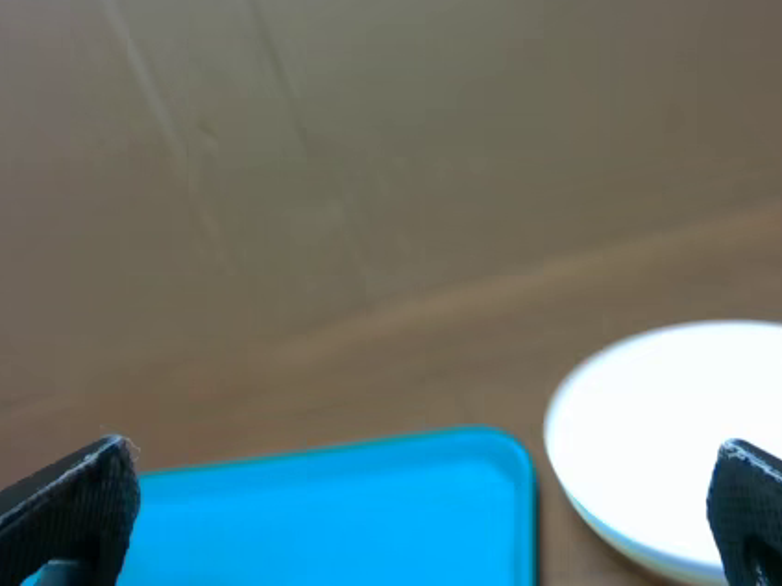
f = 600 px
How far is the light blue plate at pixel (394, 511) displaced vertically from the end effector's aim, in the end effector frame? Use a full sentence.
To line the gripper up with the light blue plate in its own frame, it must move 8.8 inches down.

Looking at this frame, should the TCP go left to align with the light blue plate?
yes

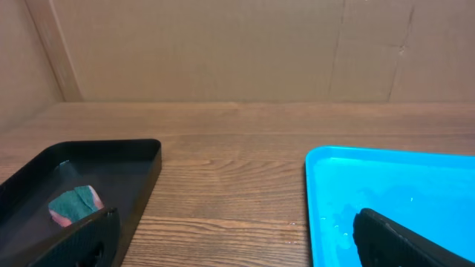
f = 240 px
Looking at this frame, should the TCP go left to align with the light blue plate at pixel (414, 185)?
no

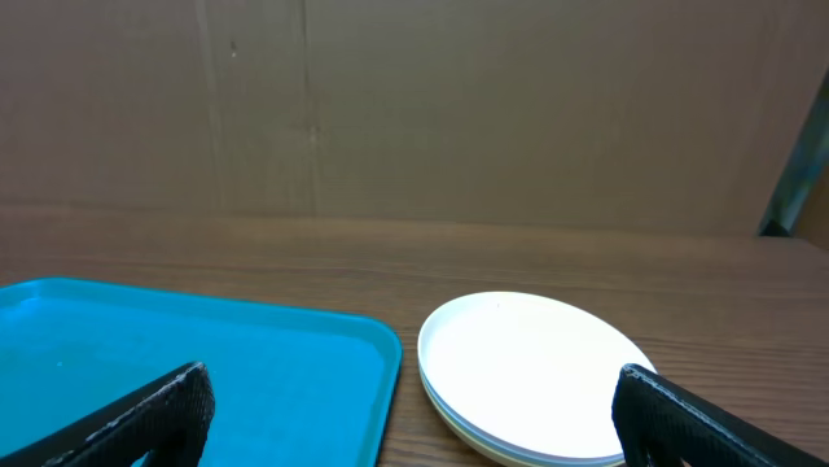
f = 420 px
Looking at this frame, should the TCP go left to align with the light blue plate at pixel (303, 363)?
yes

